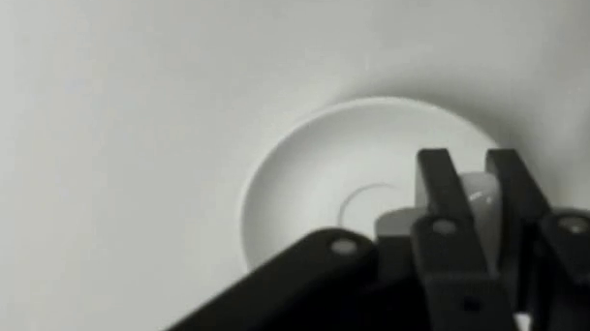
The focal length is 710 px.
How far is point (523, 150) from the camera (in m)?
0.293
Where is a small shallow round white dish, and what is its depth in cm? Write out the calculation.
Pixel: (333, 177)
Opposite edges: (241, 236), (449, 111)
Apparent size = √((449 - 241)² + (236 - 111)²) = 243 px
Physical size ≈ 10.5 cm
Depth = focal length · physical size / apparent size = 710 · 10.5 / 243 = 30.7 cm
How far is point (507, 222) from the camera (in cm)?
14.6
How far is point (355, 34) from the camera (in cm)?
28.0
